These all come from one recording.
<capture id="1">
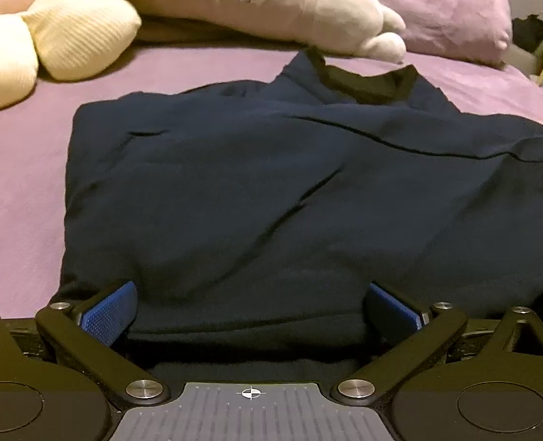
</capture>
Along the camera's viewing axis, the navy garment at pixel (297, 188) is 179 mm out.
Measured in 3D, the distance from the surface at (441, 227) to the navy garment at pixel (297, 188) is 82 mm.
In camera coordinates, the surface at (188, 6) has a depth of 457 mm.
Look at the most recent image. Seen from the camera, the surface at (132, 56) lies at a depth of 459 mm.
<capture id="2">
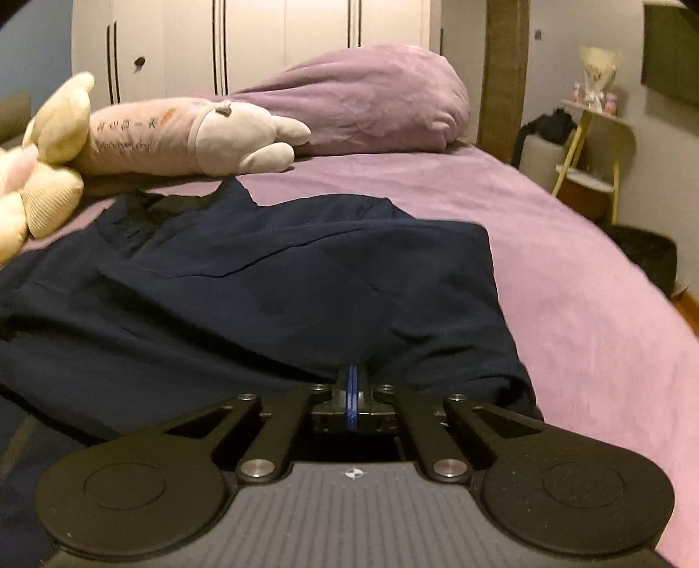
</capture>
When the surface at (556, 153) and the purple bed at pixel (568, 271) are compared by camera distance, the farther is the surface at (556, 153).
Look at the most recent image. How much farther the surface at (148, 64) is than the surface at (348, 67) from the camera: 801 mm.
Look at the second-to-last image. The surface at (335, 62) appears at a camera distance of 480 mm.
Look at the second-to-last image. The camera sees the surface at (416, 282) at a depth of 159 mm.
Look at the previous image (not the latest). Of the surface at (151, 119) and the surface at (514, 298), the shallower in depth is the surface at (514, 298).
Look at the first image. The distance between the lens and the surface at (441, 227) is 179 mm.
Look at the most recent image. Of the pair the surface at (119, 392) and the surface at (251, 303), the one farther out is the surface at (251, 303).
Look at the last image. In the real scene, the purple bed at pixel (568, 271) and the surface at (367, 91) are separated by 497 mm, point to point.
